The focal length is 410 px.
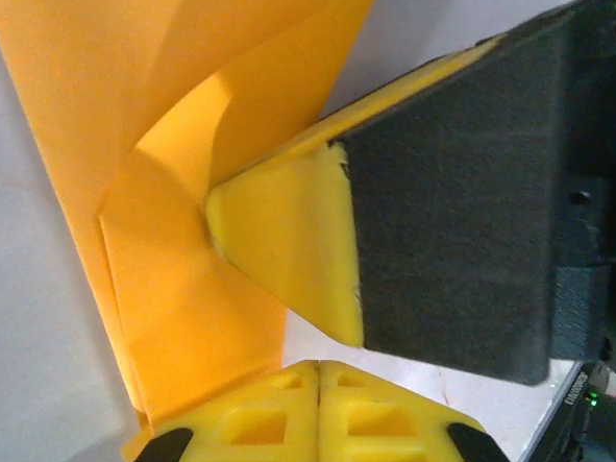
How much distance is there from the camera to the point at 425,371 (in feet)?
0.561

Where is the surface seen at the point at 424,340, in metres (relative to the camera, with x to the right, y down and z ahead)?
(0.020, 0.018, 0.069)

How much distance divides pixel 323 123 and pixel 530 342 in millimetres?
61

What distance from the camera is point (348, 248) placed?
65 millimetres

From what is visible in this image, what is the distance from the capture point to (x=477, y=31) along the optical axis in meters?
0.158

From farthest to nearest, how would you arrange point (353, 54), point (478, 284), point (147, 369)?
1. point (353, 54)
2. point (147, 369)
3. point (478, 284)

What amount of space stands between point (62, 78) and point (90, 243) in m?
0.029

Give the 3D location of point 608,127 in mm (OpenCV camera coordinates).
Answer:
(49, -17, 65)

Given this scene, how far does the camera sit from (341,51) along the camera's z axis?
0.107 meters

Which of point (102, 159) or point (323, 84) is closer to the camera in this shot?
point (102, 159)

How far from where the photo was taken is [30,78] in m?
0.066

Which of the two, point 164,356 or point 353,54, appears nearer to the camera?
point 164,356

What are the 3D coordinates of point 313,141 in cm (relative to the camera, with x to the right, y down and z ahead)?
(0.1, -1.5, 6.9)

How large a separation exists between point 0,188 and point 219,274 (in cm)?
4.4

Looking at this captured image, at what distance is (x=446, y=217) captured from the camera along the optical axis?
0.062m

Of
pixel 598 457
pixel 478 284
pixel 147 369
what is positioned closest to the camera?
pixel 478 284

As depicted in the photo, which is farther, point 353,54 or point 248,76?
point 353,54

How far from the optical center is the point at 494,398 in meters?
0.230

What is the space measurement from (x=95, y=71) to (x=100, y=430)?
2.74 inches

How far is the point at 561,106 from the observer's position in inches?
2.17

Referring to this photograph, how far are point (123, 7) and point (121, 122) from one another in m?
0.020

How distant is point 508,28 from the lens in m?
0.174
